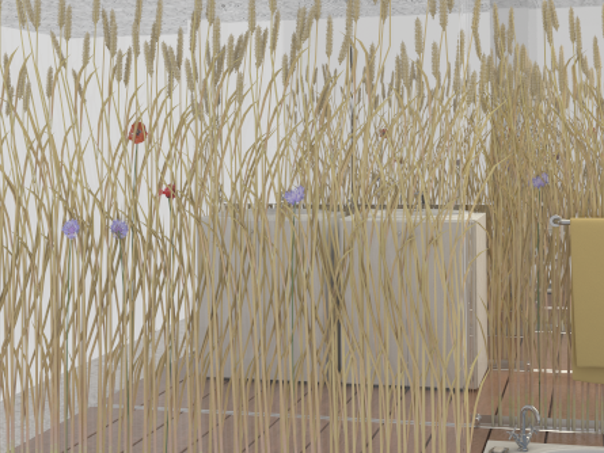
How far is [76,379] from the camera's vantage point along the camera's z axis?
4.03 m

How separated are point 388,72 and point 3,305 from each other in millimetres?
1527

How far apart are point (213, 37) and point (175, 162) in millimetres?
423

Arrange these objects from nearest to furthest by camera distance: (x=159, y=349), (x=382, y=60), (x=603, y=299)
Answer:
1. (x=382, y=60)
2. (x=159, y=349)
3. (x=603, y=299)

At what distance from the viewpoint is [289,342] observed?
12.6 ft

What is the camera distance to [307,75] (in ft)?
12.4

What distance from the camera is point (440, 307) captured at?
373cm

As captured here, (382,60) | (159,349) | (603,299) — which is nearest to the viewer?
(382,60)

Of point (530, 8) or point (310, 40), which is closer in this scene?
point (310, 40)

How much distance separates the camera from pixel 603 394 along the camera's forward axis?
16.0 ft

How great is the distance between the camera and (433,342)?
12.3 ft

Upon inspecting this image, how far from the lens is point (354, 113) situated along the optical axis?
3.75 m

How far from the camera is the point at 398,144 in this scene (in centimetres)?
372

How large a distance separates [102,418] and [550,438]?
183cm

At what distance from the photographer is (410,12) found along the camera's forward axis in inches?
145

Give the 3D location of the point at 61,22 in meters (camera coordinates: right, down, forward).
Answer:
(-0.80, -0.68, 3.95)

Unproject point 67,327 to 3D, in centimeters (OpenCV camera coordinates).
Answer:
(-79, 34, 403)

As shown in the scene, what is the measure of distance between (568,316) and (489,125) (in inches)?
32.3

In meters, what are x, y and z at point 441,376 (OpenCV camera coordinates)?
(0.42, 0.46, 3.75)

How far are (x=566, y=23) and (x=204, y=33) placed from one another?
5.49 ft

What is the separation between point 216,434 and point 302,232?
717 millimetres

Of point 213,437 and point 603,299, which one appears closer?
point 213,437

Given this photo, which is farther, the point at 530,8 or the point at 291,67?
the point at 530,8
